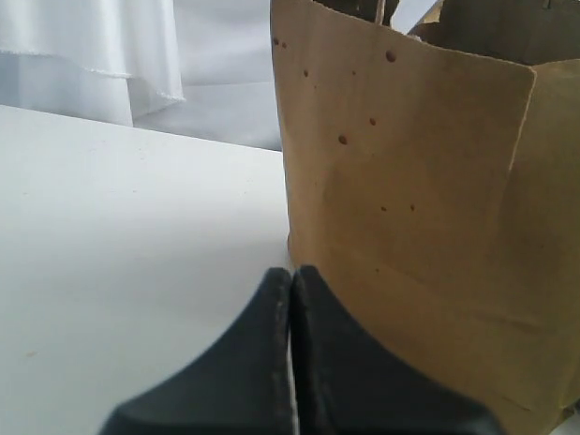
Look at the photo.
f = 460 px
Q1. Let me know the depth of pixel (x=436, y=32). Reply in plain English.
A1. From where the picture was taken, pixel (x=436, y=32) is about 37.5 centimetres away.

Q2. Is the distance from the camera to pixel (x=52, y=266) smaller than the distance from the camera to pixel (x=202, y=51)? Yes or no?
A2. Yes

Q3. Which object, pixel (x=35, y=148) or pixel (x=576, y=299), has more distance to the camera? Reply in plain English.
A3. Of the pair pixel (x=35, y=148) and pixel (x=576, y=299), the one farther out is pixel (x=35, y=148).

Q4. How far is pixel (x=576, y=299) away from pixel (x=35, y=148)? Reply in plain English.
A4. Straight-line distance, pixel (x=576, y=299) to pixel (x=35, y=148): 62.9 centimetres.

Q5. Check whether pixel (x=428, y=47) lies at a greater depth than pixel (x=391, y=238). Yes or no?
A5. No

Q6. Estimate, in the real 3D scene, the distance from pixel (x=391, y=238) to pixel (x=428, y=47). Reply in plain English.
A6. A string stretched from pixel (x=391, y=238) to pixel (x=428, y=47) would measure 11.2 centimetres.

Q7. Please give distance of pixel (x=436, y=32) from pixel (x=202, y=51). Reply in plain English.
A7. The straight-line distance between pixel (x=436, y=32) and pixel (x=202, y=51) is 54.9 centimetres.

